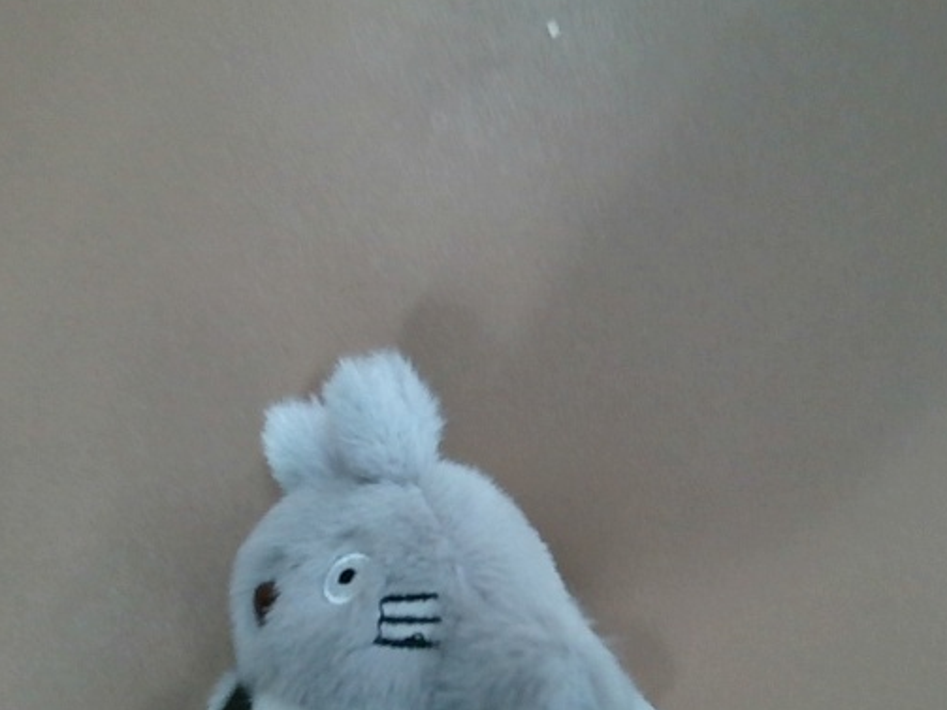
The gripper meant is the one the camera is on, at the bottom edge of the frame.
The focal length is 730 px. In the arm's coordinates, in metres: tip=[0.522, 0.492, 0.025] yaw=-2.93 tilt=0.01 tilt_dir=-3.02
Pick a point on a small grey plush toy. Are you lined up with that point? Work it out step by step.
Small grey plush toy: pixel (411, 643)
Where the gripper would land: (404, 684)
Error right in the picture ≈ 0.004 m
Error up in the picture ≈ 0.026 m
Picture right, in the arm's axes = (cos(yaw), sin(yaw)) = (cos(-2.93), sin(-2.93)) = (-0.978, -0.210)
Picture up, in the arm's axes = (-sin(yaw), cos(yaw)) = (0.210, -0.978)
Move = error right × picture right + error up × picture up = 0.004 × (-0.978, -0.210) + 0.026 × (0.210, -0.978) = (0.002, -0.026) m
Target = tip + move = (0.522, 0.492) + (0.002, -0.026) = (0.524, 0.466) m
Distance to move = √(0.002² + (-0.026)²) = 0.026 m
Lined up (within 0.02 m)? 0.026 ≥ 0.02, so no
